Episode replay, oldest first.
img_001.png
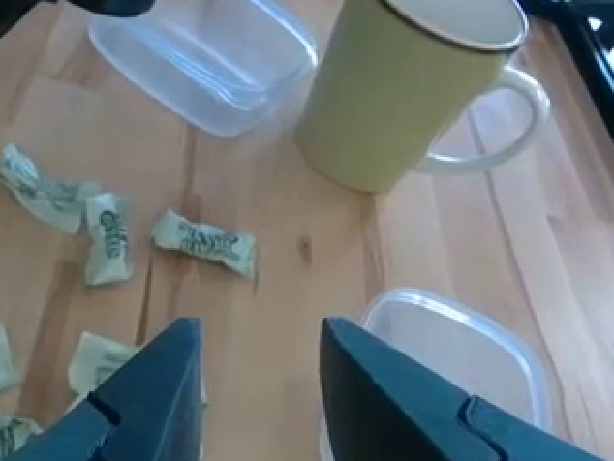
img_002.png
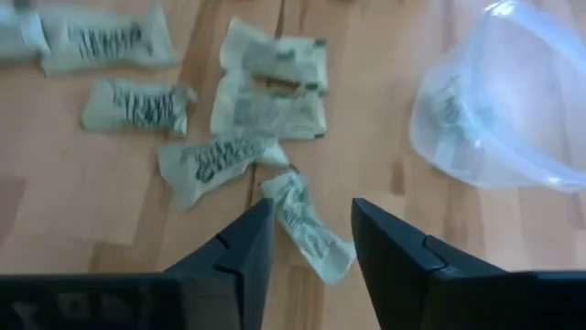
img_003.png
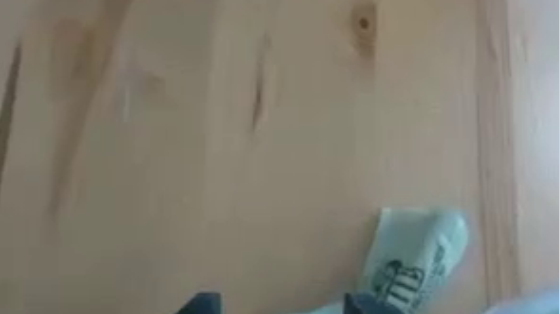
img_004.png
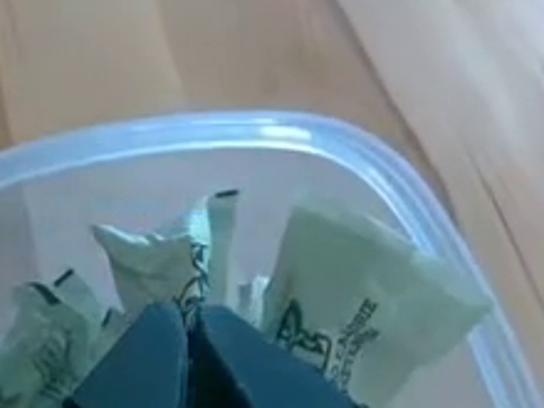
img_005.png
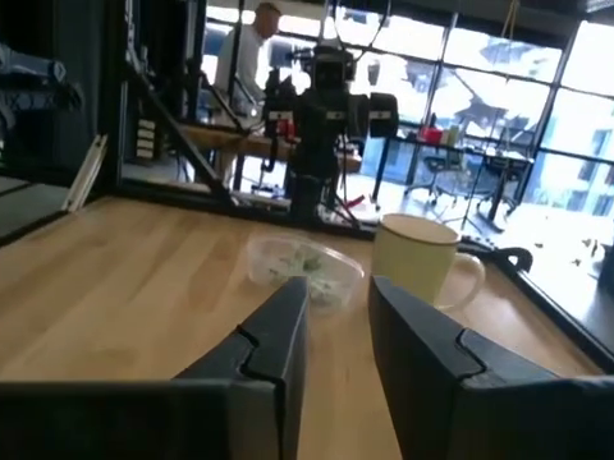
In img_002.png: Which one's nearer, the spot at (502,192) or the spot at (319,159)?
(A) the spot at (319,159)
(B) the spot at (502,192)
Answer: A
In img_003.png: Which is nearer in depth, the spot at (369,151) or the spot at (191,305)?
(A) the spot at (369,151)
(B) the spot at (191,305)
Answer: B
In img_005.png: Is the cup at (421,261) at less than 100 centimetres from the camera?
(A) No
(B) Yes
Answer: B
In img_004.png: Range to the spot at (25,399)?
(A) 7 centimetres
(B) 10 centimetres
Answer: B
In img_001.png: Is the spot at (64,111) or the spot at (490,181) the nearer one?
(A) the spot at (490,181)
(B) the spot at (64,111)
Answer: B
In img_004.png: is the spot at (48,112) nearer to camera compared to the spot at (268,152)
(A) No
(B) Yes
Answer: A
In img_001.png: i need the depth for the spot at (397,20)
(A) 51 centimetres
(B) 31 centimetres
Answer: B
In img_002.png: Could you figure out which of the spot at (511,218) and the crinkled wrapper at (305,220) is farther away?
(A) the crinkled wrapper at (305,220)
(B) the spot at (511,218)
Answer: B
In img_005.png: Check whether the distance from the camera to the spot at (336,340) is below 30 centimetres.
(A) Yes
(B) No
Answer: B
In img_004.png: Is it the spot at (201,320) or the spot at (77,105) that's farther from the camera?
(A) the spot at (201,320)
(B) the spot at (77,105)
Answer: B
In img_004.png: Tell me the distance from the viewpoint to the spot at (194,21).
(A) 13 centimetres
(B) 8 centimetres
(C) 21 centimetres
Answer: C
